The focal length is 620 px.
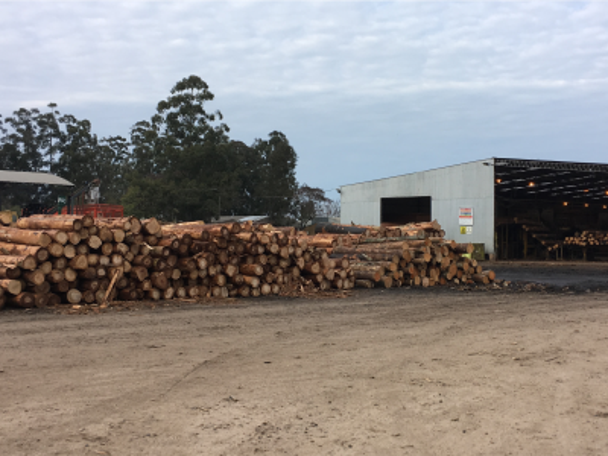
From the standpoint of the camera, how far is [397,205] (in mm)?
36775

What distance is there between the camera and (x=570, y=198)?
41753 millimetres

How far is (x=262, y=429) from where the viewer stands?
4.72 metres

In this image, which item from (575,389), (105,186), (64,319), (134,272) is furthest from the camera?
(105,186)

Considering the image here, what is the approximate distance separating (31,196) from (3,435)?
6400cm

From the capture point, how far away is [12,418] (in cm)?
497

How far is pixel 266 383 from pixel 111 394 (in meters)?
1.42

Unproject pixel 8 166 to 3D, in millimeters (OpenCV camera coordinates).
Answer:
(-28642, -5979, 61665)

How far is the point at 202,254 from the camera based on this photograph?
13.3 meters

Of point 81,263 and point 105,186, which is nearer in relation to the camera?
point 81,263

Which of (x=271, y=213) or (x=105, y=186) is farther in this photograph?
(x=105, y=186)

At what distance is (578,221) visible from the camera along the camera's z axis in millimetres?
43281

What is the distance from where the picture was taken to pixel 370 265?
646 inches

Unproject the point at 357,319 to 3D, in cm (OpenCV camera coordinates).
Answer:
(92, 156, 1046)

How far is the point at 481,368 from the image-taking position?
6.61m

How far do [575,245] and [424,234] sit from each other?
1761 centimetres

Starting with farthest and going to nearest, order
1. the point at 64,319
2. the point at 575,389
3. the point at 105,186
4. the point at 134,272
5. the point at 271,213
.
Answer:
the point at 105,186, the point at 271,213, the point at 134,272, the point at 64,319, the point at 575,389

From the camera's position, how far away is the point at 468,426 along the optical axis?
15.6ft

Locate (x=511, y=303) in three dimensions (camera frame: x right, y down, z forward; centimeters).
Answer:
(441, 160, 1291)

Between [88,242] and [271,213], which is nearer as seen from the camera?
[88,242]

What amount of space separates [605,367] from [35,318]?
856 centimetres

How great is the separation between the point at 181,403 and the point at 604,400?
373 cm

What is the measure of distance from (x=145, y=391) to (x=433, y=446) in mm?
2773
